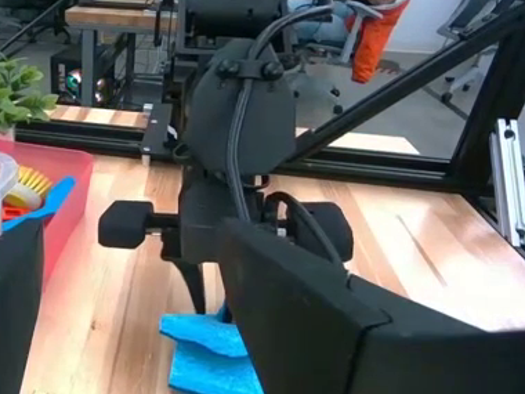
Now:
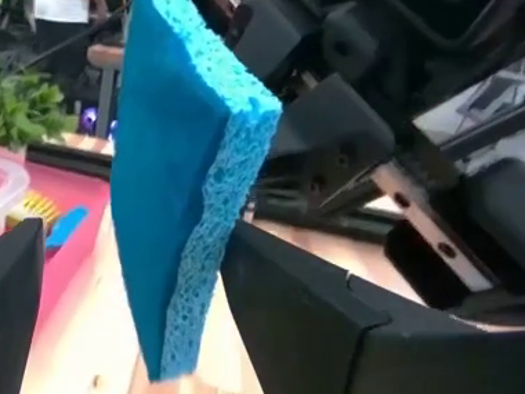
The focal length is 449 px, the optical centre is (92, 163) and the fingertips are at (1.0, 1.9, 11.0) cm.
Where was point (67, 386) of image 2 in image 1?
[70, 333]
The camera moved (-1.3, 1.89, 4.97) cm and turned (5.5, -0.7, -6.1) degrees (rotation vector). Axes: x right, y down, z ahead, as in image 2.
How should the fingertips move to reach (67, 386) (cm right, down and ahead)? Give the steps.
Same point in image 1: (70, 333)
Lens distortion: small
Corrected for the turn = (70, 333) rotated by (-5.5, 0.7, 6.1) degrees = (54, 381)
Disparity in x = 54 - 67 = -13 px
Pixels from centre = 54 - 92 = -38 px
Depth = (focal length * move right - pixels from centre * move ahead) / disparity = (449 * (-1.3) - (-38) * 4.97) / (-13) = (-583.7 - (-188.86)) / (-13) = -394.84 / (-13) = 30.4 cm
Right of the camera = (x - centre x) * depth / focal length = (67 - 92) * 30.4 / 449 = -1.7 cm
Down from the camera = (y - centre y) * depth / focal length = (386 - 163) * 30.4 / 449 = 15.1 cm
From the fingertips = (right, down, depth) - fingertips = (-1.7, 15.1, 30.4) - (1.0, 1.9, 11.0) = (-2.7, 13.2, 19.4) cm
Between the fingers? no
